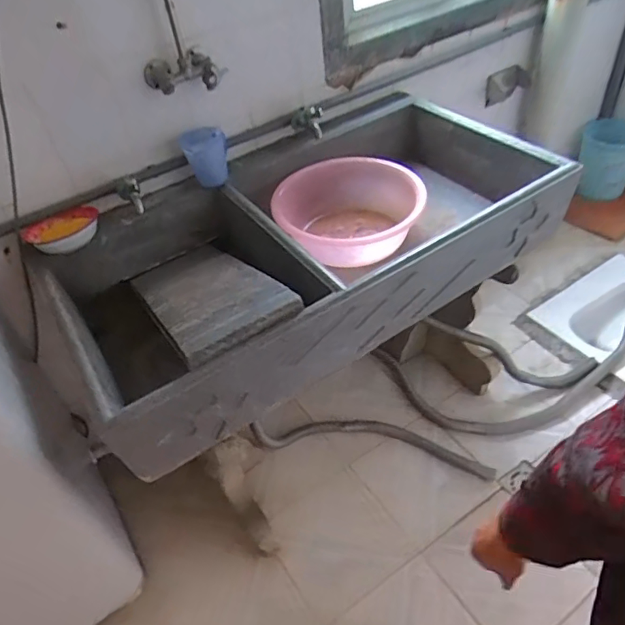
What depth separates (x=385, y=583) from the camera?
1.306 meters

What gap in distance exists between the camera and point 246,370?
0.899 m

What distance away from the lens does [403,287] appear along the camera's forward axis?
39.61 inches

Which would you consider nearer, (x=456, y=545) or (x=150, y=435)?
(x=150, y=435)

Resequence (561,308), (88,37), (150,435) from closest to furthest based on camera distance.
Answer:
(150,435)
(88,37)
(561,308)

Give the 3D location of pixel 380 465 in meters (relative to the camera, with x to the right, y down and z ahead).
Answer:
(0.198, 0.446, 1.520)

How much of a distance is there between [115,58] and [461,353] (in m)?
1.224

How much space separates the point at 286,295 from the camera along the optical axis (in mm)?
928

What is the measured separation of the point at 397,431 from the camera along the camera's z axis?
157.2 centimetres

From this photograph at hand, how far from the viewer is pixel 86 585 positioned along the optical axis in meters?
1.338

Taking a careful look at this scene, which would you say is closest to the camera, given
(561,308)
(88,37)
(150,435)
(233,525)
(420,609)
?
(150,435)

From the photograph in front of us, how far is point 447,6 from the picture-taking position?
1.563 m

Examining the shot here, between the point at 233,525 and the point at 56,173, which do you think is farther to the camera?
the point at 233,525

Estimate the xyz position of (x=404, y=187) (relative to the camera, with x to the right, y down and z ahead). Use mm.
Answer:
(240, -325, 1356)

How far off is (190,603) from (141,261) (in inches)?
33.53

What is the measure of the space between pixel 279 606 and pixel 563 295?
53.03 inches

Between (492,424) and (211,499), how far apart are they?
2.832 feet

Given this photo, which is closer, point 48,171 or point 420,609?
point 48,171

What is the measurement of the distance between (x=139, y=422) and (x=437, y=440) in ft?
3.239

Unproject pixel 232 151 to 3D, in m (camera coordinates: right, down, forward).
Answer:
(-0.205, -0.413, 1.335)

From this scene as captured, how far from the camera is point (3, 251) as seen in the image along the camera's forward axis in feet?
3.705

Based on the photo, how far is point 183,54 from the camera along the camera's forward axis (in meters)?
1.100

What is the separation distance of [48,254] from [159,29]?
531 mm
